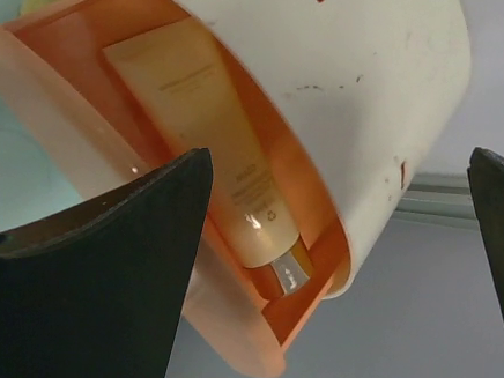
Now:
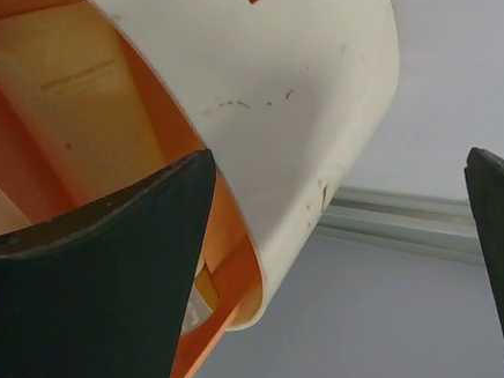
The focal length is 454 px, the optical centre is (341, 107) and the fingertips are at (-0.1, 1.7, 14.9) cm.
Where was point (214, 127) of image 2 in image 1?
[295, 109]
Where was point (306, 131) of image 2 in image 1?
[379, 111]
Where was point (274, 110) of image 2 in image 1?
[346, 92]
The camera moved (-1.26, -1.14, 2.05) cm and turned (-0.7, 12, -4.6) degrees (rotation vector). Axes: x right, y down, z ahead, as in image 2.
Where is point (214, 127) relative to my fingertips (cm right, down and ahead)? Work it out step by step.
In image 1: (295, 109)
Lens distortion: small
Corrected for the turn = (295, 109) rotated by (0.7, -12, 4.6) degrees = (196, 96)
Parallax in y = 96 − 127 = -31 px
Pixels from centre = 96 − 107 = -11 px
Depth = (focal length × move down − pixels from centre × move ahead) / parallax = (454 × (-1.14) − (-11) × 2.05) / (-31) = (-517.56 − (-22.55)) / (-31) = -495.01 / (-31) = 16.0 cm
Right of the camera = (x − centre x) × depth / focal length = (214 − 341) × 16.0 / 454 = -4.5 cm
Down from the camera = (y − centre y) × depth / focal length = (127 − 107) × 16.0 / 454 = 0.7 cm
From the fingertips = (right, down, depth) − fingertips = (-4.5, 0.7, 16.0) − (-0.1, 1.7, 14.9) = (-4.4, -1.0, 1.1) cm
Is that point where the fingertips would close? maybe
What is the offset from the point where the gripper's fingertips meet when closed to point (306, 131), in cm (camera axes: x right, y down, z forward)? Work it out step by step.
In image 1: (379, 111)
Lens distortion: small
Corrected for the turn = (379, 111) rotated by (0.7, -12, 4.6) degrees = (283, 105)
Parallax in y = 105 − 131 = -26 px
Pixels from centre = 105 − 107 = -2 px
Depth = (focal length × move down − pixels from centre × move ahead) / parallax = (454 × (-1.14) − (-2) × 2.05) / (-26) = (-517.56 − (-4.1)) / (-26) = -513.46 / (-26) = 19.7 cm
Right of the camera = (x − centre x) × depth / focal length = (306 − 341) × 19.7 / 454 = -1.5 cm
Down from the camera = (y − centre y) × depth / focal length = (131 − 107) × 19.7 / 454 = 1.0 cm
From the fingertips = (right, down, depth) − fingertips = (-1.5, 1.0, 19.7) − (-0.1, 1.7, 14.9) = (-1.4, -0.7, 4.8) cm
Is that point where the fingertips would close? no
